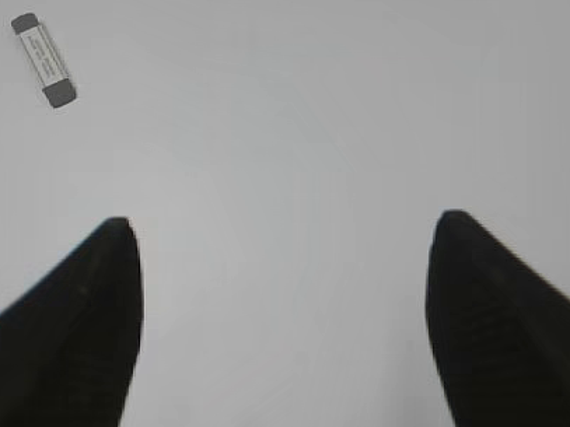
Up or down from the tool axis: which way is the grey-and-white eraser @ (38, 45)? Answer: Down
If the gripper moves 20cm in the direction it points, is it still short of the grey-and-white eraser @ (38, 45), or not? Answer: Yes
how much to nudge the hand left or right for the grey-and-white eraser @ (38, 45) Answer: 141mm to the left
